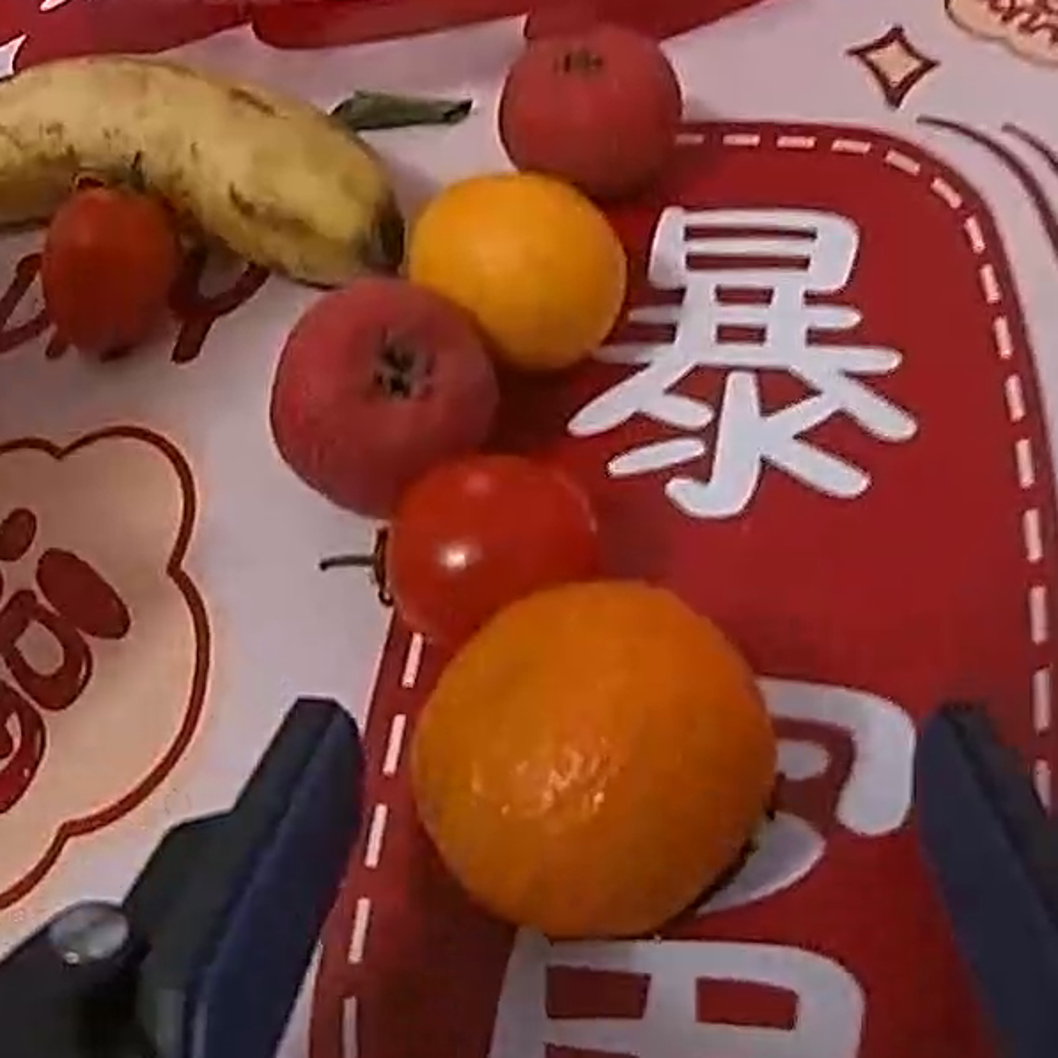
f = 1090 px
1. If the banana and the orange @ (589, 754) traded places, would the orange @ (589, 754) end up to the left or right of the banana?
left
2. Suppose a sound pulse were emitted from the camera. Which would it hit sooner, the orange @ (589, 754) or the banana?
the orange
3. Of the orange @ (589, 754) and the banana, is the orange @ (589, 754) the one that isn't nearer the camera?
no
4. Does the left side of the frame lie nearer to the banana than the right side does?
yes
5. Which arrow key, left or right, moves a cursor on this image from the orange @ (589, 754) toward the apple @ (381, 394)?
left
